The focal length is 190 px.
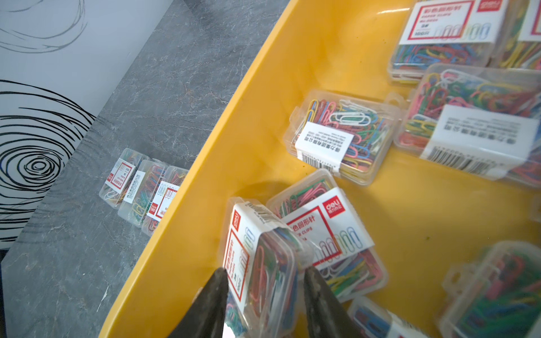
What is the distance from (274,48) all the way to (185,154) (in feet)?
0.548

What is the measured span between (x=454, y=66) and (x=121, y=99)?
0.499m

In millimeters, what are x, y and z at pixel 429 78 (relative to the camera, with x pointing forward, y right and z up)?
(119, 104, 53)

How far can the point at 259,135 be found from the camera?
14.2 centimetres

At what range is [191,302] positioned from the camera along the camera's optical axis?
5.52 inches

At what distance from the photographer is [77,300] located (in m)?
0.233

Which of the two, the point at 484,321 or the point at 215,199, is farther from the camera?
the point at 215,199

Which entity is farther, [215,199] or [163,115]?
[163,115]

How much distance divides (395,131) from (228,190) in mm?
117

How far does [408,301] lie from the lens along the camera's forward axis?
10.2 cm

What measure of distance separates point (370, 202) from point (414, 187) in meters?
0.027

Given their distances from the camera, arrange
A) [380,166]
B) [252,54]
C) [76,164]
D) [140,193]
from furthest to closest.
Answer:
[76,164]
[252,54]
[140,193]
[380,166]

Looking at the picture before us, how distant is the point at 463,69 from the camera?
0.113 m

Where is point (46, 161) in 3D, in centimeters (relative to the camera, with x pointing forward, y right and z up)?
(42.5, -49.2, 1.5)

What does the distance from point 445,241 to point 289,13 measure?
0.530ft

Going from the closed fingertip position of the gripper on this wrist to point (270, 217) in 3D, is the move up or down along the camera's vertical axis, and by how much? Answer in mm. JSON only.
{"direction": "up", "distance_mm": 23}

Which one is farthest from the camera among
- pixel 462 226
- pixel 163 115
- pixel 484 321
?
pixel 163 115

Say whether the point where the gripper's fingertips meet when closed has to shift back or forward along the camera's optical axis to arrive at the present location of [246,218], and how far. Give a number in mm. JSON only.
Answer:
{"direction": "forward", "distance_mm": 18}

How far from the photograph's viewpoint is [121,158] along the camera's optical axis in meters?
0.255

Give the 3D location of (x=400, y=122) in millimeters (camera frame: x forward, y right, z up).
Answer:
(121, 87, 28)

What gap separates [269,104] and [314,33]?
67 millimetres

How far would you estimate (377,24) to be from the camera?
16.6 centimetres

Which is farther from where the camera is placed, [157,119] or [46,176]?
[46,176]

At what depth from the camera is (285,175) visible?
0.159 m

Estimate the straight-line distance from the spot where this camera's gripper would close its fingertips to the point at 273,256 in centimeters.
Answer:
0.9

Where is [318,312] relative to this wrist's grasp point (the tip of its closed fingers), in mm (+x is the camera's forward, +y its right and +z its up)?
(-26, 19, 2)

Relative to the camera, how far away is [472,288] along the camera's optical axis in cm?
8.3
